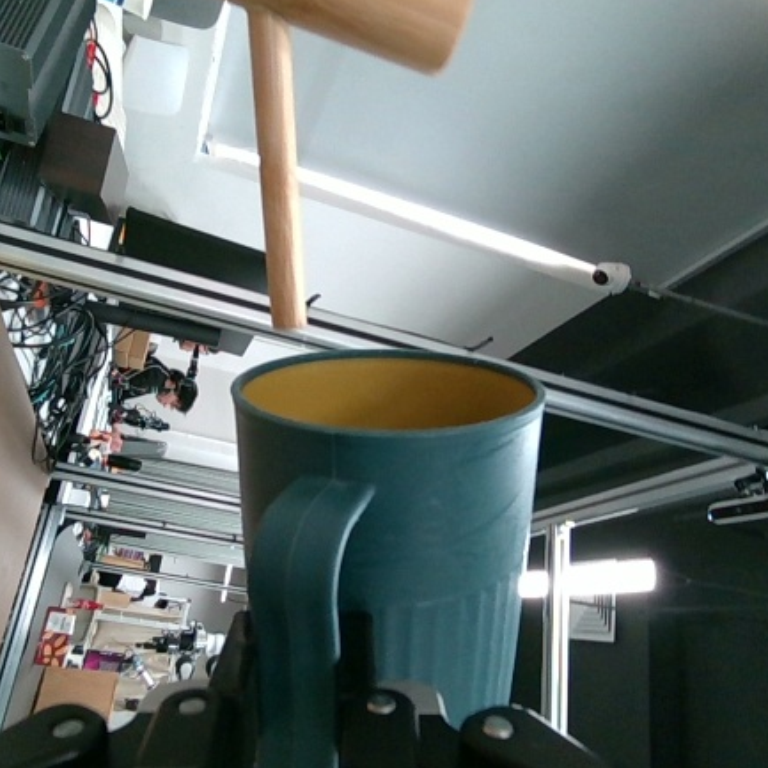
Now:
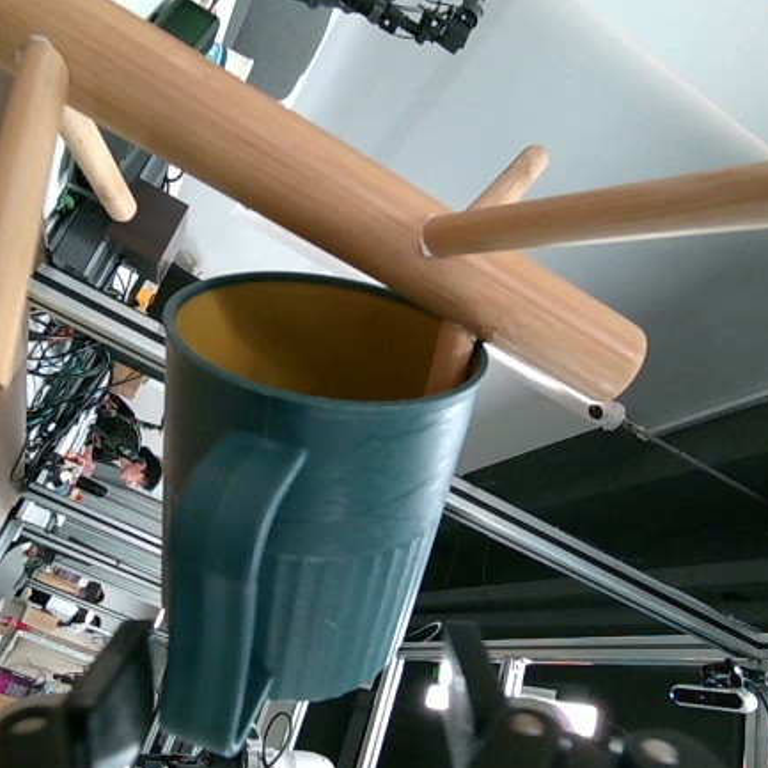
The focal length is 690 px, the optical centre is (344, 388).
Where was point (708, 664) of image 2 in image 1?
[741, 478]
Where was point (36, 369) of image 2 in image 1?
[21, 342]
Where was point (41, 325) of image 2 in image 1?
[11, 293]
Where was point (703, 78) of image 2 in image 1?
out of view
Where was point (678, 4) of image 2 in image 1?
out of view
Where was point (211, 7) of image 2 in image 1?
out of view
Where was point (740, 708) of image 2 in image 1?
out of view
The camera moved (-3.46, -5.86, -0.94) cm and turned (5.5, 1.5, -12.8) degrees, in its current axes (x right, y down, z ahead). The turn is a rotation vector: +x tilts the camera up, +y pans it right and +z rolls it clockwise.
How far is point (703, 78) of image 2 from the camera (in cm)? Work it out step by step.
Match in image 1: out of view, so can't triangulate
Depth by eye ≈ 238.9 cm
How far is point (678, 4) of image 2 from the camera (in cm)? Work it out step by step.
Match in image 1: out of view, so can't triangulate
Depth by eye ≈ 221.1 cm
